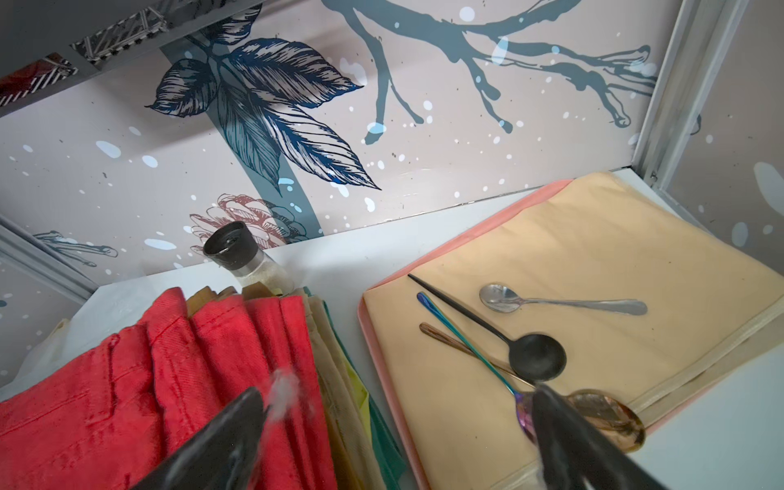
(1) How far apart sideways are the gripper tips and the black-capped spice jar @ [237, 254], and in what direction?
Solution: That's 21.0 centimeters to the left.
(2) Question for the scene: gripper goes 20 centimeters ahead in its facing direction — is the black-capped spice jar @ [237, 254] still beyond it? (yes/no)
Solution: yes
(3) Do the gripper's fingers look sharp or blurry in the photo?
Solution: Blurry, out of focus
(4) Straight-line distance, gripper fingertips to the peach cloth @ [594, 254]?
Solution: 34.9 centimeters from the fingertips.
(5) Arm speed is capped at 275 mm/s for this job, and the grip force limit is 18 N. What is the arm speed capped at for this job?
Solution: The arm speed is capped at 275 mm/s.
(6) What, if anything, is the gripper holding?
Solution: Nothing
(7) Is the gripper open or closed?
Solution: Open
